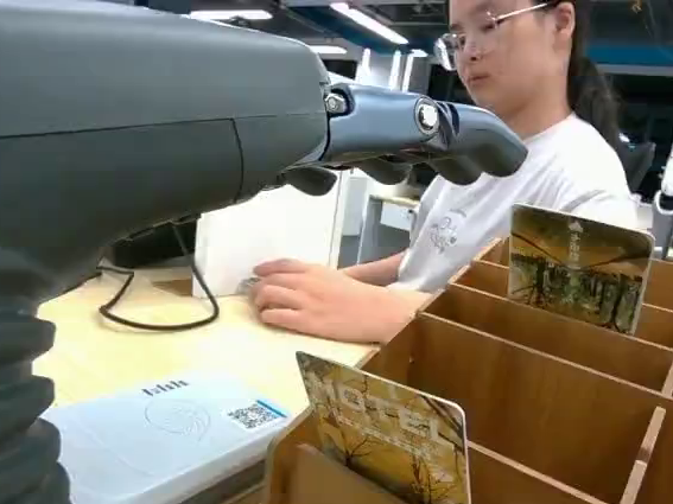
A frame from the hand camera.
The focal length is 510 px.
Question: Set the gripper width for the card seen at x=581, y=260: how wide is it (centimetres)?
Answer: 5.1 centimetres.

